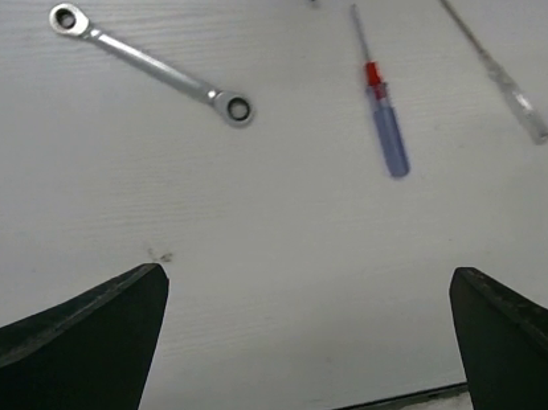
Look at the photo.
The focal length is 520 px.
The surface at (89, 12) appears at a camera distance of 343 mm.
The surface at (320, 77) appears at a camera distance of 365 mm.
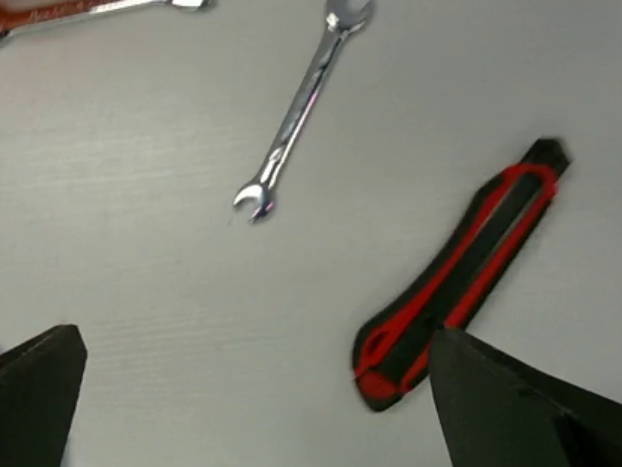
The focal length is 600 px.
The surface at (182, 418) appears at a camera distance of 314 mm.
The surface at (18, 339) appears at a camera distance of 322 mm.
